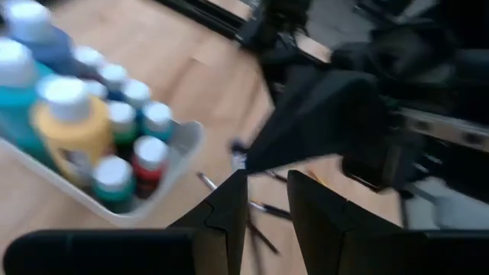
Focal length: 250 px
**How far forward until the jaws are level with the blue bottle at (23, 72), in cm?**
8.7

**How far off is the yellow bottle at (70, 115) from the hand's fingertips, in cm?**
15.7

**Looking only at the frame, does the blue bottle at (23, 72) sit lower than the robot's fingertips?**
no

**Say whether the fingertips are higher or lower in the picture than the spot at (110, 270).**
higher

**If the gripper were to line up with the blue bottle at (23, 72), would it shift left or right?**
left

